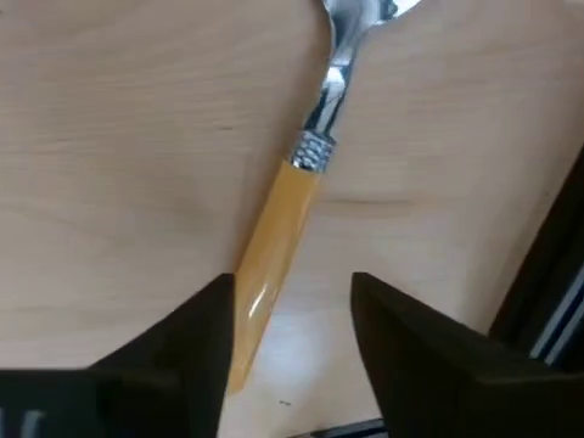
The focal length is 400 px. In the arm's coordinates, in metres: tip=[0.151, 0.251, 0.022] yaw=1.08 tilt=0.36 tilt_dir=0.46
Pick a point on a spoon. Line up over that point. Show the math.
Spoon: at (291, 200)
Going straight down, the gripper lands at: (269, 249)
Error right in the picture ≈ 0.007 m
Error up in the picture ≈ 0.015 m
Picture right, in the arm's axes = (cos(yaw), sin(yaw)) = (cos(1.08), sin(1.08)) = (0.471, 0.882)
Picture up, in the arm's axes = (-sin(yaw), cos(yaw)) = (-0.882, 0.471)
Move = error right × picture right + error up × picture up = 0.007 × (0.471, 0.882) + 0.015 × (-0.882, 0.471) = (-0.010, 0.013) m
New position = tip + move = (0.151, 0.251) + (-0.010, 0.013) = (0.141, 0.264) m
Length of the move = √((-0.010)² + 0.013²) = 0.016 m
Lined up already (within 0.02 m)? 0.016 < 0.02, so yes
